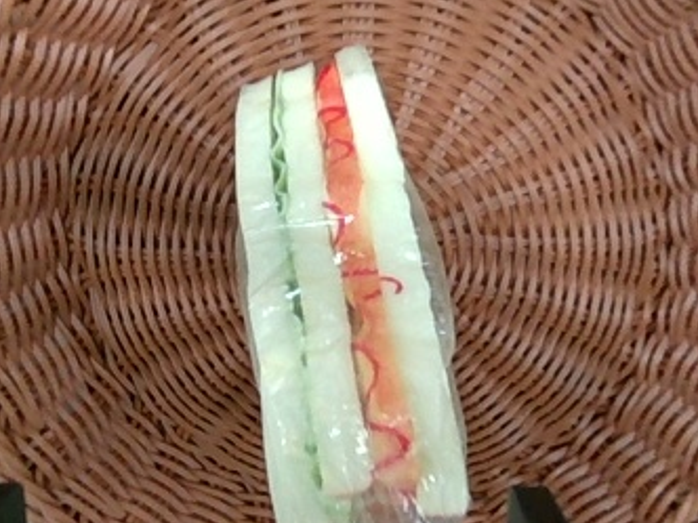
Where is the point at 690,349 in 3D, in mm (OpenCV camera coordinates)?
(118, 30, 285)

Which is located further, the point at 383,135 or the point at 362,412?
the point at 383,135

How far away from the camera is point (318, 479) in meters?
0.200

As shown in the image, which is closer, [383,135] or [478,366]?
[383,135]

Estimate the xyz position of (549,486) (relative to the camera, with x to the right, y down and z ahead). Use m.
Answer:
(0.075, 0.084, 0.308)

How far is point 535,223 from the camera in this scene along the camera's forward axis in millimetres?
289

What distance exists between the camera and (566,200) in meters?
0.286

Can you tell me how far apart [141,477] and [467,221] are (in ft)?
0.507

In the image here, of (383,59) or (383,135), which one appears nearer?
(383,135)

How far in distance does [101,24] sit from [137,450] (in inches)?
6.19

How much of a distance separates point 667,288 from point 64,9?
228 millimetres

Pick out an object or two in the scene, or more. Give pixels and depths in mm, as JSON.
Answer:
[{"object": "sandwich", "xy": [352, 322], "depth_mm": 214}]

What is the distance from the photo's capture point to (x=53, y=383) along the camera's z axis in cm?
29.6

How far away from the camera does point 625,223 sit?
0.954 ft

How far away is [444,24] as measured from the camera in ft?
0.906

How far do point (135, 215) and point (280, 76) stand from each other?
0.078m

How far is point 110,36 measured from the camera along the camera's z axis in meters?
0.279

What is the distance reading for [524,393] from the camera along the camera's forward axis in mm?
307
